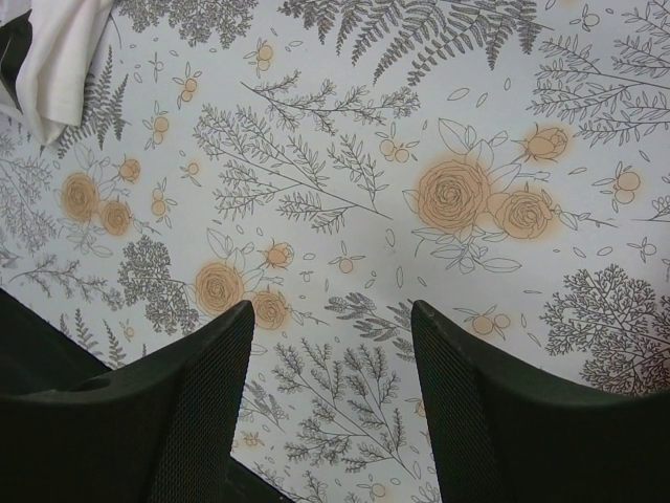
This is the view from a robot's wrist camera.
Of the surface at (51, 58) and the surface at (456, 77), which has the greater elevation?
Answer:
The surface at (51, 58).
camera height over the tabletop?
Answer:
Around 25.0 cm.
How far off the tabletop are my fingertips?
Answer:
Around 11.1 cm.
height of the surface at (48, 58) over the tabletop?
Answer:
Around 2.6 cm.
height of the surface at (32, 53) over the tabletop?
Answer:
Around 3.7 cm.
